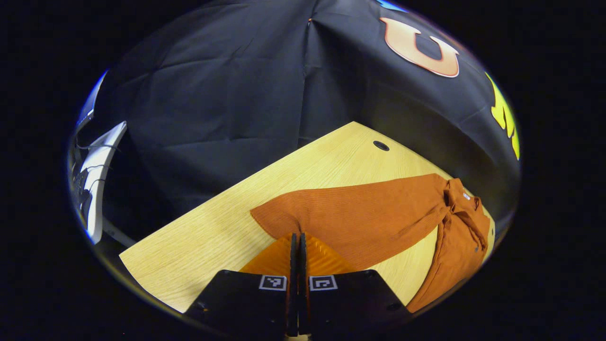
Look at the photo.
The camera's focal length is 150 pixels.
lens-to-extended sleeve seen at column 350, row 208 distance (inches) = 8
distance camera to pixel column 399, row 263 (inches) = 6
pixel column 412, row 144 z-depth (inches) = 17
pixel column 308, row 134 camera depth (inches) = 25
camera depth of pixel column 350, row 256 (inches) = 6
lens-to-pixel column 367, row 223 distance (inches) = 7
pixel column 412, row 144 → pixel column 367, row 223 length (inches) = 17
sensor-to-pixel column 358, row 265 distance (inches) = 5
